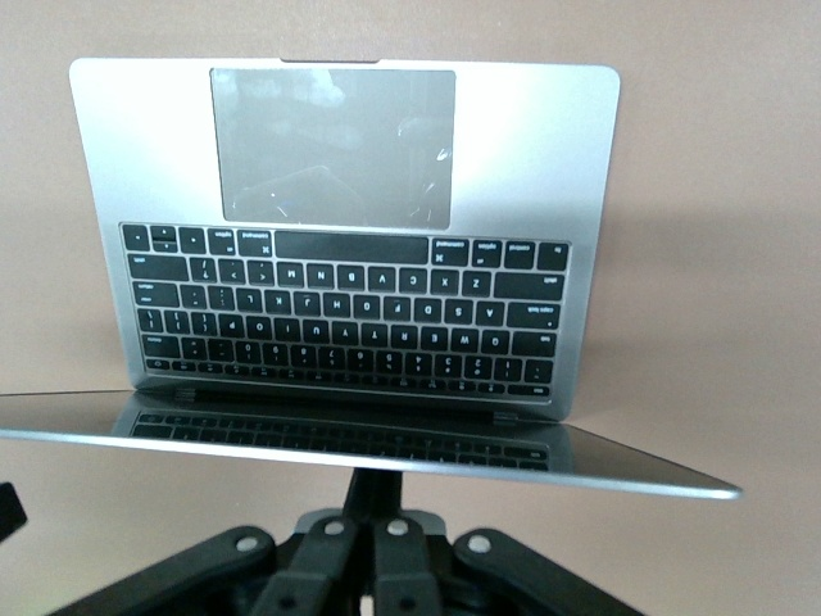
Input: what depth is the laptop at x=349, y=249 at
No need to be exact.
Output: 0.30 meters
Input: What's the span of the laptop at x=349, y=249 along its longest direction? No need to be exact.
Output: 0.30 meters
